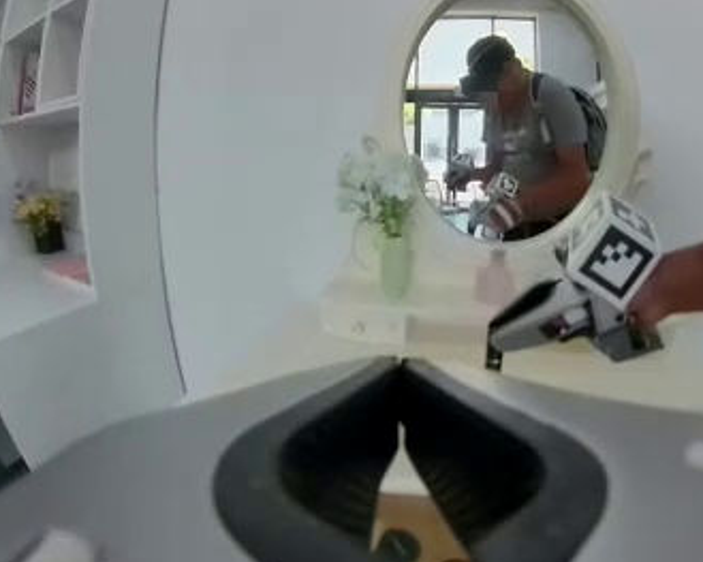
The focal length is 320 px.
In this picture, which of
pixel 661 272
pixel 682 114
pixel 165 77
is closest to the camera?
pixel 661 272

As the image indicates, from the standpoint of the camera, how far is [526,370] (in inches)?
21.45

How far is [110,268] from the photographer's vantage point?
815 millimetres

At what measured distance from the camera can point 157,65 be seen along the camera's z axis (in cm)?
77.3

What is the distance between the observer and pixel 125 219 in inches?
32.68

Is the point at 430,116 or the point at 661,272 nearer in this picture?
the point at 661,272

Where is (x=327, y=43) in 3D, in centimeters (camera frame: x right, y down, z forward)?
(-6.7, -53.1, 60.4)

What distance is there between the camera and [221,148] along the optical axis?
0.794 meters

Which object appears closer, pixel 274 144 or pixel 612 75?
pixel 612 75

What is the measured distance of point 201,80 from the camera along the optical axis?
0.751 metres

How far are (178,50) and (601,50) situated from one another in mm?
1124

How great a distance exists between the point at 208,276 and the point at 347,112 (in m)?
0.630

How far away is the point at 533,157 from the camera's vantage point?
579 mm

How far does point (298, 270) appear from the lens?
32.45 inches

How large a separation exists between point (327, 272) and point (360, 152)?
0.299 metres

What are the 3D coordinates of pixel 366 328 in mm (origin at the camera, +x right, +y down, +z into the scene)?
(29, 94, 656)

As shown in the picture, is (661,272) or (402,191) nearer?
(661,272)

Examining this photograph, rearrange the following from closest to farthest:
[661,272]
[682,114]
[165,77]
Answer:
[661,272] < [682,114] < [165,77]

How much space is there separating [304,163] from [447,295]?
0.442 m

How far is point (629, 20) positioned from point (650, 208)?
0.427m

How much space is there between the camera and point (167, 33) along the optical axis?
74.5 centimetres

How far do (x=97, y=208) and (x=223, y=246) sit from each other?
0.357 meters

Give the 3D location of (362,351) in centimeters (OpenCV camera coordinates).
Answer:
(2.0, 13.8, 64.0)
